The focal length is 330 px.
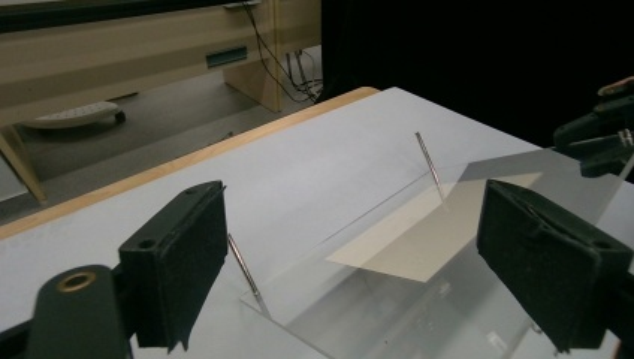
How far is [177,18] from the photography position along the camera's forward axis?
126.9cm

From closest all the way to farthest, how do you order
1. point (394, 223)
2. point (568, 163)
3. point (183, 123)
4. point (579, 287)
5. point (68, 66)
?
point (579, 287), point (568, 163), point (394, 223), point (68, 66), point (183, 123)

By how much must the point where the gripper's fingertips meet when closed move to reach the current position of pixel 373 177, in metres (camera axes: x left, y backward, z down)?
(-0.072, -0.363, -0.011)

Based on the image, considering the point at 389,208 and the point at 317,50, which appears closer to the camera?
the point at 389,208

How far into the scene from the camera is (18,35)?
3.282 feet

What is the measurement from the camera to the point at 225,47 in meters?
1.468

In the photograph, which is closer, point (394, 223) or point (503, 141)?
point (394, 223)

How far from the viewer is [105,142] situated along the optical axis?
1566mm

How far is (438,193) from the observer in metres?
0.443

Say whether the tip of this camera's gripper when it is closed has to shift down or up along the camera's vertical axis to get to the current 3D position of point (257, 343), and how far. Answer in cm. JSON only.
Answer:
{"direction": "down", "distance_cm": 13.9}

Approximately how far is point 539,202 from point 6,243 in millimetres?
499

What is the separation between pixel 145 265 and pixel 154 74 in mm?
1483

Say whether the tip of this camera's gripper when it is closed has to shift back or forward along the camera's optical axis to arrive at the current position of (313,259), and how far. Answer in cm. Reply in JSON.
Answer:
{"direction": "forward", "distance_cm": 24.7}

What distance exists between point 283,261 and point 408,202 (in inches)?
7.37

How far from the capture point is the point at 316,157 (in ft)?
1.672

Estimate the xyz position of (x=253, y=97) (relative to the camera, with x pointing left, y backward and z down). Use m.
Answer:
(0.386, -1.957, -0.493)

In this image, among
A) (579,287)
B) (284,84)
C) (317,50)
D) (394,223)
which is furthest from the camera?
(317,50)

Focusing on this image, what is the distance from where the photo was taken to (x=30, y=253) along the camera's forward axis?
0.355 metres

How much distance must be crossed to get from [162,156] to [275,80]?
0.698 metres

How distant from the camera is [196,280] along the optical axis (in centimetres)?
7.6

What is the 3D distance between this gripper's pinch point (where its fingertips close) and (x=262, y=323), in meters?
0.236

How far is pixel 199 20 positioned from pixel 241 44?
23.1 cm

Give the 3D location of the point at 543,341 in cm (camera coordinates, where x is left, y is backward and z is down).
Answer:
(-21.0, -29.9, 15.0)

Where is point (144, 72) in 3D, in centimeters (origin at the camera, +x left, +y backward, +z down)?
(69.4, -129.4, -43.0)

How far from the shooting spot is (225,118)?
1.776 meters

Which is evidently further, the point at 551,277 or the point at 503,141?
the point at 503,141

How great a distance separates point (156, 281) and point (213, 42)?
61.05 inches
